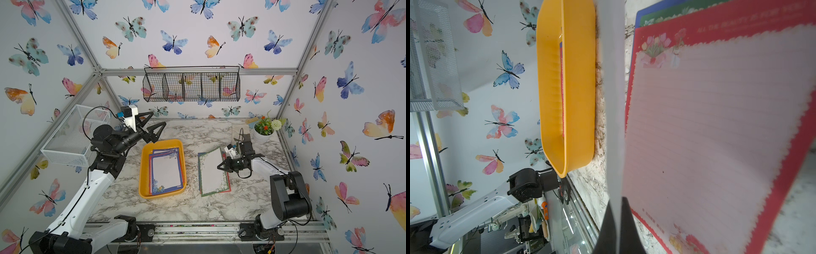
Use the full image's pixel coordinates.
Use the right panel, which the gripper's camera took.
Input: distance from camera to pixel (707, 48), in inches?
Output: 5.1 inches.
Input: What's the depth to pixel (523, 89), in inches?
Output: 25.8 inches.
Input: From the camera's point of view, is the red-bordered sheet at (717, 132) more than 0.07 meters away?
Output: Yes.
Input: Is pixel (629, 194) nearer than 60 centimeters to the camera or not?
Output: Yes.
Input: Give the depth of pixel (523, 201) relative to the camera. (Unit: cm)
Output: 45.4 centimeters.
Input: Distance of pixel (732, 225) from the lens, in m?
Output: 0.122 meters.
